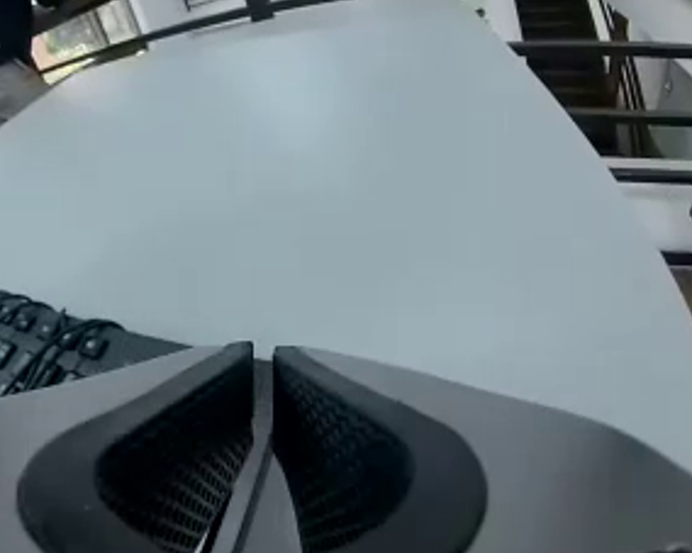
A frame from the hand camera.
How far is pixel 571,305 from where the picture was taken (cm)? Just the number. 16.7
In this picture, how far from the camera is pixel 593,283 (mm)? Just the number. 170
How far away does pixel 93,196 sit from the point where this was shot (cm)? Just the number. 28.4
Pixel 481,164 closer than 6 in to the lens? no
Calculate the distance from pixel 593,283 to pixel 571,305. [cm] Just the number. 1.8
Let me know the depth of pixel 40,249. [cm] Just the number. 24.4
